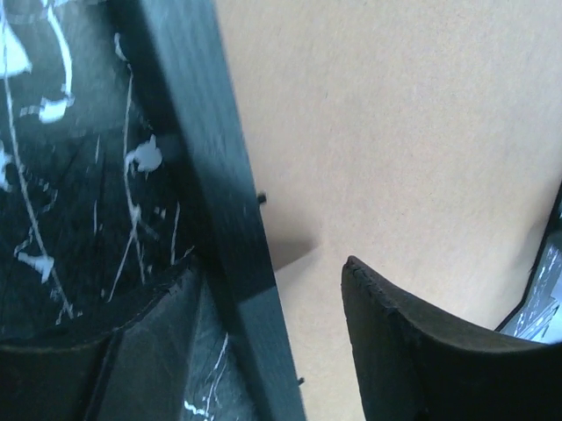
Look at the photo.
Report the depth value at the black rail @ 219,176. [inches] 4.8 inches
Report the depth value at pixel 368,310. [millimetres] 104 millimetres
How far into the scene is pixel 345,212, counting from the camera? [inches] 7.4 inches
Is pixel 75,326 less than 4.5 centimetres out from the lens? no
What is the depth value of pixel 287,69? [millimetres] 136 millimetres
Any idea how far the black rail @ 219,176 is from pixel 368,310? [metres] 0.061 metres
